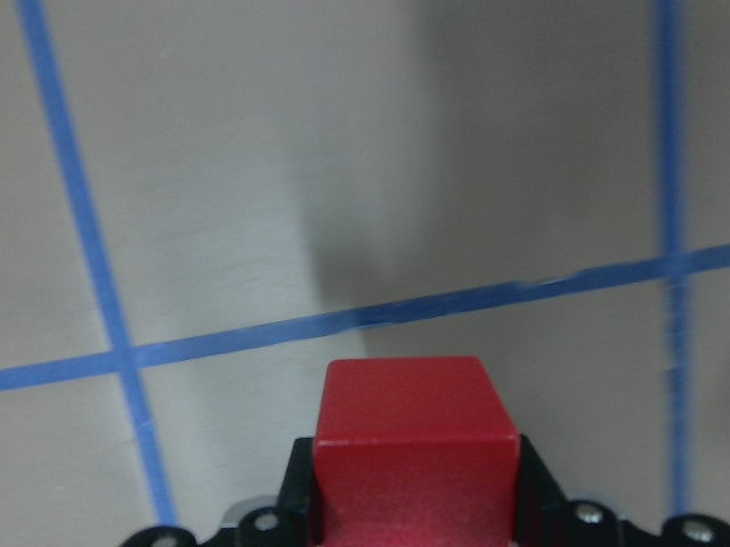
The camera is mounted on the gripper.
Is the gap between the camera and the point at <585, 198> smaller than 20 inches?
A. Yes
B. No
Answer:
A. Yes
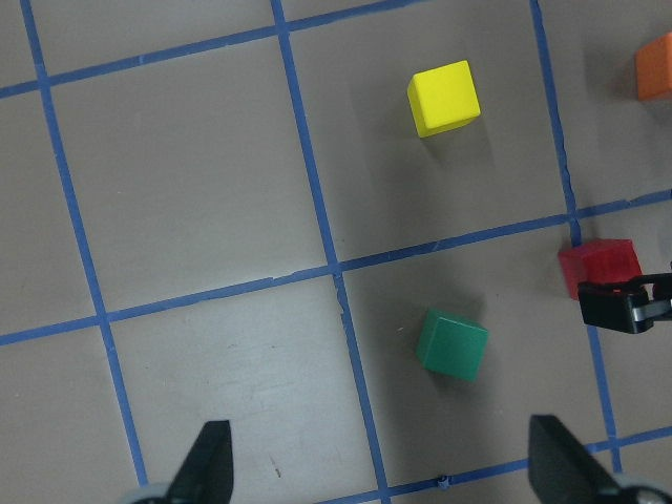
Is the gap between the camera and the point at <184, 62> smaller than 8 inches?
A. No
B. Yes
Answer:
A. No
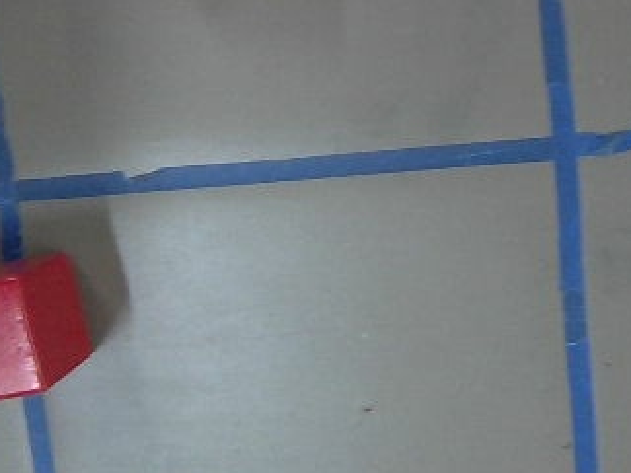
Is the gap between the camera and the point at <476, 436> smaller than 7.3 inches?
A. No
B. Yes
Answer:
A. No
